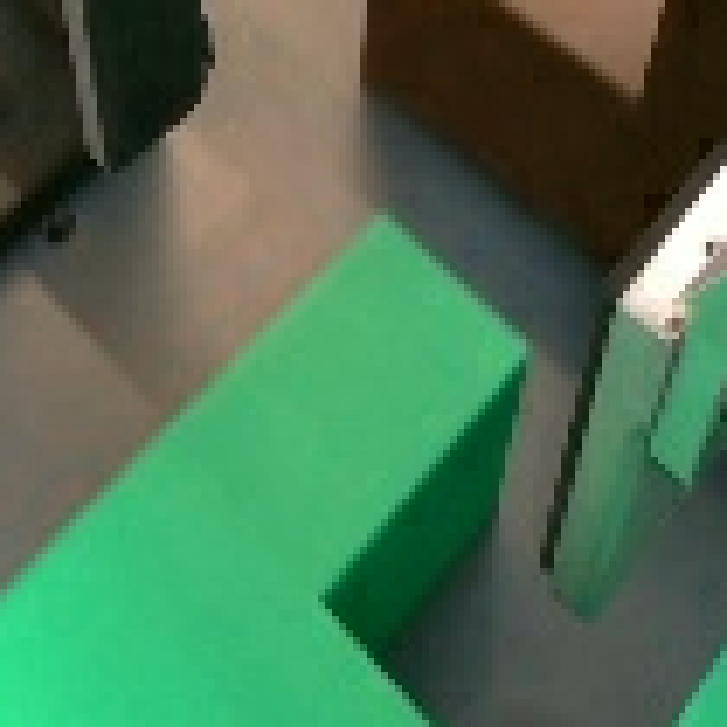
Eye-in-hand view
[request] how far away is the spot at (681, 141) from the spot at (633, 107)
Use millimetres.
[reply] 9 mm
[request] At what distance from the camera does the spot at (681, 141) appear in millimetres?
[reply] 187 mm
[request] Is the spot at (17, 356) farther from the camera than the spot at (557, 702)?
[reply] yes
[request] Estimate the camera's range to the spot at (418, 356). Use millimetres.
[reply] 159 mm
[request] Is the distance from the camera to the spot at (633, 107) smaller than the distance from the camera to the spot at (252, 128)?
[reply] yes
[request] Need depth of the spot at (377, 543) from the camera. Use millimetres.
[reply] 146 mm
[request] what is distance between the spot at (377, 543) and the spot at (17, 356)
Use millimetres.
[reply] 82 mm
